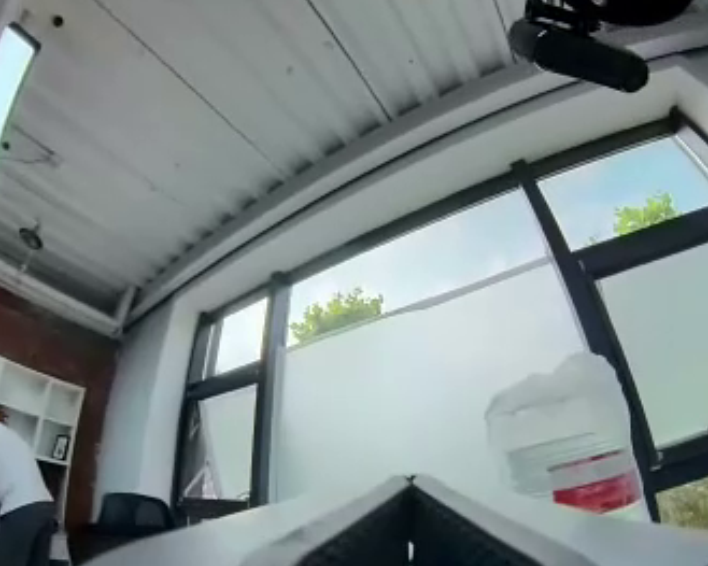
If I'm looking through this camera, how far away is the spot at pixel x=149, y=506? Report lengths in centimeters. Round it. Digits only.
105
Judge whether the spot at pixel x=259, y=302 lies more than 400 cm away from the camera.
nope
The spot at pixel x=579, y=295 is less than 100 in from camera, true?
yep
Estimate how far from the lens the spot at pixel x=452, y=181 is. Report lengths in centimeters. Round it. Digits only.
162
